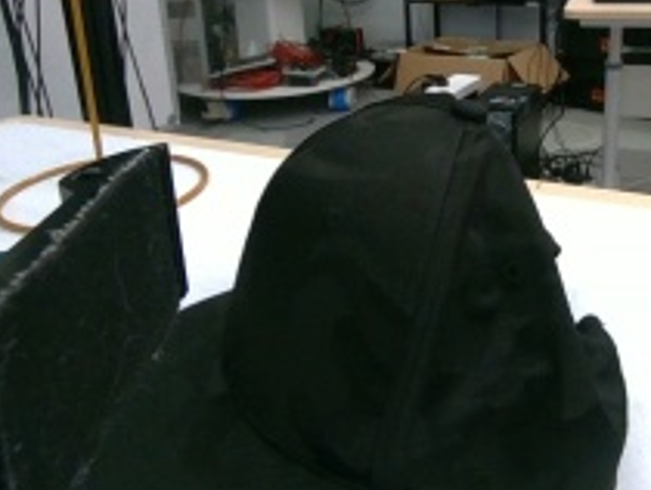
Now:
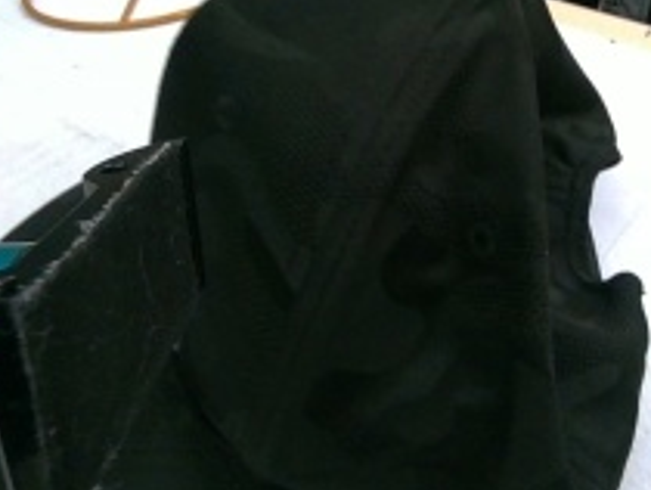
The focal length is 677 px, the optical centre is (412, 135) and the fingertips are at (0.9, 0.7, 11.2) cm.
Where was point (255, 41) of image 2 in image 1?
[342, 173]
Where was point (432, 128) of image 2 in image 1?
[471, 208]
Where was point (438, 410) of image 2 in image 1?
[510, 384]
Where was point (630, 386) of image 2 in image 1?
[615, 368]
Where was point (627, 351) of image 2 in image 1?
[607, 349]
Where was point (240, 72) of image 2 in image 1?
[338, 191]
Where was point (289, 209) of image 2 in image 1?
[397, 266]
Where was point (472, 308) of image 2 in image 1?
[516, 315]
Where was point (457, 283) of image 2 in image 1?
[503, 302]
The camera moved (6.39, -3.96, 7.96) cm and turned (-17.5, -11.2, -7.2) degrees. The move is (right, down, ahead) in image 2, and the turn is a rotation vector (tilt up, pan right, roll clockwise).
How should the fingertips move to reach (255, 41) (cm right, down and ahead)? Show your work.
In image 1: (342, 173)
Lens distortion: small
Without the rotation = (342, 173) rotated by (17.5, 11.2, 7.2) degrees = (484, -38)
Parallax in x = 484 - 255 = 229 px
Pixels from centre = 484 - 412 = 72 px
Depth = (focal length * move right - pixels from centre * move ahead) / parallax = (677 * 6.39 - 72 * 7.96) / 229 = (4326.03 - 573.12) / 229 = 3752.91 / 229 = 16.4 cm
Right of the camera = (x - centre x) * depth / focal length = (255 - 412) * 16.4 / 677 = -3.8 cm
Down from the camera = (y - centre y) * depth / focal length = (41 - 135) * 16.4 / 677 = -2.3 cm
From the fingertips = (right, down, depth) - fingertips = (-3.8, -2.3, 16.4) - (0.9, 0.7, 11.2) = (-4.7, -3.0, 5.2) cm
Would closing now pinch that exact spot? no
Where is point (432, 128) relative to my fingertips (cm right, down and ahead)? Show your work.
In image 1: (471, 208)
Lens distortion: small
Without the rotation = (471, 208) rotated by (17.5, 11.2, 7.2) degrees = (614, 14)
Parallax in x = 614 - 432 = 182 px
Pixels from centre = 614 - 412 = 202 px
Depth = (focal length * move right - pixels from centre * move ahead) / parallax = (677 * 6.39 - 202 * 7.96) / 182 = (4326.03 - 1607.92) / 182 = 2718.11 / 182 = 14.9 cm
Right of the camera = (x - centre x) * depth / focal length = (432 - 412) * 14.9 / 677 = 0.4 cm
Down from the camera = (y - centre y) * depth / focal length = (128 - 135) * 14.9 / 677 = -0.2 cm
From the fingertips = (right, down, depth) - fingertips = (0.4, -0.2, 14.9) - (0.9, 0.7, 11.2) = (-0.5, -0.9, 3.7) cm
Would closing now pinch that exact spot? no
